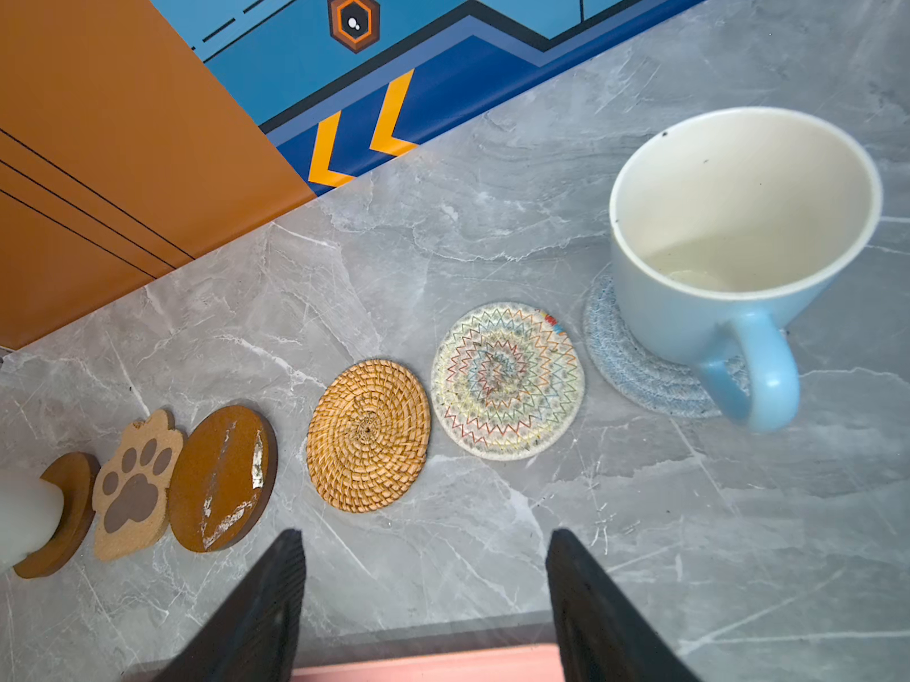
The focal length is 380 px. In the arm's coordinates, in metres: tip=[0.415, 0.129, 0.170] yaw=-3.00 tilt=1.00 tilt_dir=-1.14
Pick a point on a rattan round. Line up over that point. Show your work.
Rattan round: pixel (368, 433)
Spot straight below the gripper: (535, 541)
Offset right in the picture ≈ -0.115 m
Offset up in the picture ≈ 0.068 m
Picture right, in the arm's axes = (cos(yaw), sin(yaw)) = (cos(-3.00), sin(-3.00)) = (-0.990, -0.141)
Picture up, in the arm's axes = (-sin(yaw), cos(yaw)) = (0.141, -0.990)
Move = offset right × picture right + offset up × picture up = -0.115 × (-0.990, -0.141) + 0.068 × (0.141, -0.990) = (0.123, -0.051) m
Goal = tip + move = (0.415, 0.129) + (0.123, -0.051) = (0.538, 0.078) m
Length of the move = √(0.123² + (-0.051)²) = 0.133 m
Lined up before the move (within 0.02 m)? 0.133 ≥ 0.02, so no
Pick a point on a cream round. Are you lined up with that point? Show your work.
Cream round: pixel (507, 381)
Spot straight below the gripper: (535, 541)
Offset right in the picture ≈ -0.006 m
Offset up in the picture ≈ 0.091 m
Picture right, in the arm's axes = (cos(yaw), sin(yaw)) = (cos(-3.00), sin(-3.00)) = (-0.990, -0.141)
Picture up, in the arm's axes = (-sin(yaw), cos(yaw)) = (0.141, -0.990)
Move = offset right × picture right + offset up × picture up = -0.006 × (-0.990, -0.141) + 0.091 × (0.141, -0.990) = (0.019, -0.089) m
Goal = tip + move = (0.415, 0.129) + (0.019, -0.089) = (0.434, 0.040) m
Length of the move = √(0.019² + (-0.089)²) = 0.091 m
Lined up (within 0.02 m)? 0.091 ≥ 0.02, so no
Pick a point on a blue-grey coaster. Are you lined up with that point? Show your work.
Blue-grey coaster: pixel (636, 378)
Spot straight below the gripper: (535, 541)
Offset right in the picture ≈ 0.071 m
Offset up in the picture ≈ 0.081 m
Picture right, in the arm's axes = (cos(yaw), sin(yaw)) = (cos(-3.00), sin(-3.00)) = (-0.990, -0.141)
Picture up, in the arm's axes = (-sin(yaw), cos(yaw)) = (0.141, -0.990)
Move = offset right × picture right + offset up × picture up = 0.071 × (-0.990, -0.141) + 0.081 × (0.141, -0.990) = (-0.059, -0.090) m
Goal = tip + move = (0.415, 0.129) + (-0.059, -0.090) = (0.356, 0.039) m
Length of the move = √((-0.059)² + (-0.090)²) = 0.108 m
Lined up (within 0.02 m)? 0.108 ≥ 0.02, so no
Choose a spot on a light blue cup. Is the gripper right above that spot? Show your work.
Light blue cup: pixel (726, 236)
Spot straight below the gripper: (535, 541)
Offset right in the picture ≈ 0.124 m
Offset up in the picture ≈ 0.134 m
Picture right, in the arm's axes = (cos(yaw), sin(yaw)) = (cos(-3.00), sin(-3.00)) = (-0.990, -0.141)
Picture up, in the arm's axes = (-sin(yaw), cos(yaw)) = (0.141, -0.990)
Move = offset right × picture right + offset up × picture up = 0.124 × (-0.990, -0.141) + 0.134 × (0.141, -0.990) = (-0.104, -0.150) m
Goal = tip + move = (0.415, 0.129) + (-0.104, -0.150) = (0.311, -0.021) m
Length of the move = √((-0.104)² + (-0.150)²) = 0.183 m
Lined up (within 0.02 m)? 0.183 ≥ 0.02, so no
